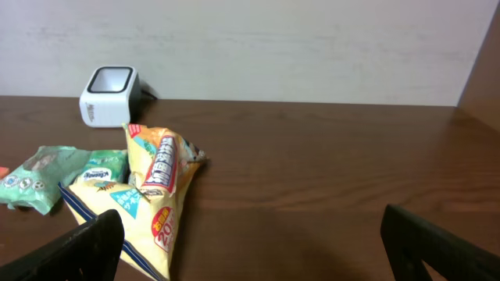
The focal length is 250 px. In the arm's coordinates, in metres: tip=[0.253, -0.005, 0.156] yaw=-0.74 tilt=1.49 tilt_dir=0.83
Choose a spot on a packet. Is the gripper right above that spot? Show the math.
Packet: at (28, 186)
Going straight down, the gripper lands: below the image
Error right in the image ~ -0.252 m
Error up in the image ~ 0.159 m
Image right, in the arm's axes = (cos(yaw), sin(yaw)) = (cos(-0.74), sin(-0.74)) = (0.738, -0.674)
Image up, in the arm's axes = (-sin(yaw), cos(yaw)) = (0.674, 0.738)
Move = error right * image right + error up * image up = -0.252 * (0.738, -0.674) + 0.159 * (0.674, 0.738) = (-0.079, 0.287) m
Goal = tip + move = (0.253, -0.005) + (-0.079, 0.287) = (0.174, 0.282) m
Distance to move = sqrt((-0.079)**2 + 0.287**2) = 0.298 m
Lined up (within 0.02 m)? 0.298 >= 0.02, so no
